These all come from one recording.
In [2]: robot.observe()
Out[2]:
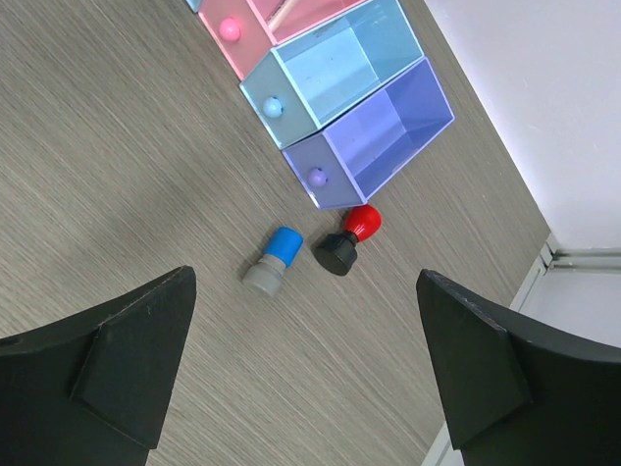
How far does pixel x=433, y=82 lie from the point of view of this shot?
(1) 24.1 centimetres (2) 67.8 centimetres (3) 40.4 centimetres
3
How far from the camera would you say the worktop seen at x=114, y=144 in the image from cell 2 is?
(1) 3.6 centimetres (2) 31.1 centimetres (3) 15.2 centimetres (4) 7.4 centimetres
2
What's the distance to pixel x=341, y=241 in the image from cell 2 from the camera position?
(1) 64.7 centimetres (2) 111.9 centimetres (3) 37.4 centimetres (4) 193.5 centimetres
3
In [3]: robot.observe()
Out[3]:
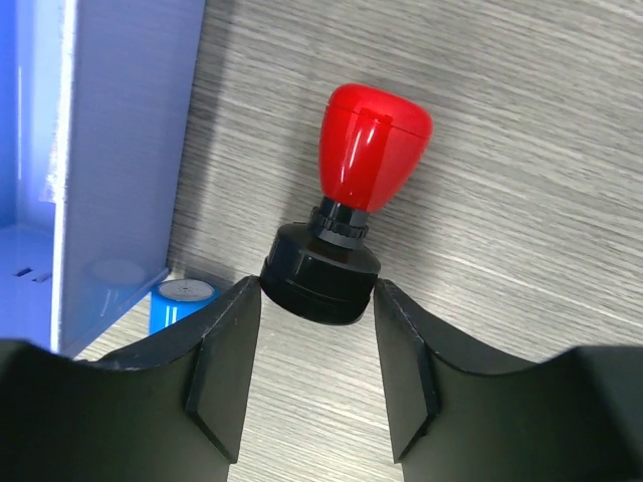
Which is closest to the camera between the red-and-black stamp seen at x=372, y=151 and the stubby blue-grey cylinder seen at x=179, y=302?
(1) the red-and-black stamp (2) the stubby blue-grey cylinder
1
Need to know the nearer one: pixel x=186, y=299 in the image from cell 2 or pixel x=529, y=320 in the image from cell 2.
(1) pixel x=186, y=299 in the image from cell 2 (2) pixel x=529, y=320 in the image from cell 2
2
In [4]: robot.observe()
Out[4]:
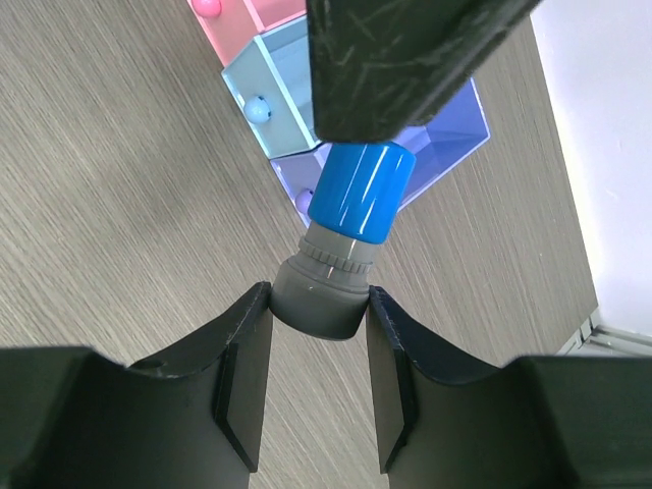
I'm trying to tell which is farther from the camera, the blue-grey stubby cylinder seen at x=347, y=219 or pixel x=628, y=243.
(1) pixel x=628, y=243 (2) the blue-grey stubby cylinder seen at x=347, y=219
1
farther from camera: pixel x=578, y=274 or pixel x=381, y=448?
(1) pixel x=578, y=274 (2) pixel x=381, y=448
1
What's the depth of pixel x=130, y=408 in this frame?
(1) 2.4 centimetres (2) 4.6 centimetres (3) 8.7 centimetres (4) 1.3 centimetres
2
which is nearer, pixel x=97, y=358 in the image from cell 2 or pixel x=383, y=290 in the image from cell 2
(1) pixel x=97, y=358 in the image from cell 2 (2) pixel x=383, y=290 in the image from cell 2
1
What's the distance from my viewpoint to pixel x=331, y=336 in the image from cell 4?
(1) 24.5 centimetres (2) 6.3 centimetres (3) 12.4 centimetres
3
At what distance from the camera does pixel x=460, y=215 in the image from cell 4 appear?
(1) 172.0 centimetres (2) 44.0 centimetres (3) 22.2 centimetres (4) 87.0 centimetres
2
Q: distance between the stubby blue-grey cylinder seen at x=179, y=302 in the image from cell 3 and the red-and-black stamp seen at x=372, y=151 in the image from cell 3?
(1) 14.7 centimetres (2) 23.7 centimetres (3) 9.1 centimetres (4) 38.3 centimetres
3
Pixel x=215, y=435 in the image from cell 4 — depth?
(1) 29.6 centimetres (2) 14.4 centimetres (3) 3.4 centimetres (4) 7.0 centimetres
4
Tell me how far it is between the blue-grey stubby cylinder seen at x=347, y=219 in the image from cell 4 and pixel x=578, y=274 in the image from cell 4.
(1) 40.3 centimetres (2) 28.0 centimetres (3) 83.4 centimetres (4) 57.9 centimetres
4
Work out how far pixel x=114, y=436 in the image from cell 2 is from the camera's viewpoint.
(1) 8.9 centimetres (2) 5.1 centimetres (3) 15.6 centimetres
1
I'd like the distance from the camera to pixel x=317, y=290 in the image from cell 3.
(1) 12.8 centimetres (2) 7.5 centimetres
1
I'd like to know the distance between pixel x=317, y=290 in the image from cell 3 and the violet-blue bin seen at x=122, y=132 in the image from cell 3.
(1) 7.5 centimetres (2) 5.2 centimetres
1
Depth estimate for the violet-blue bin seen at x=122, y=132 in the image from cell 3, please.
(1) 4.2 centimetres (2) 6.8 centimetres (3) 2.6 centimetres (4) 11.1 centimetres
4
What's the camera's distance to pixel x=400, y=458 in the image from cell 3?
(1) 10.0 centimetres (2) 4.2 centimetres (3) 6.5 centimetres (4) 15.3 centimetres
1
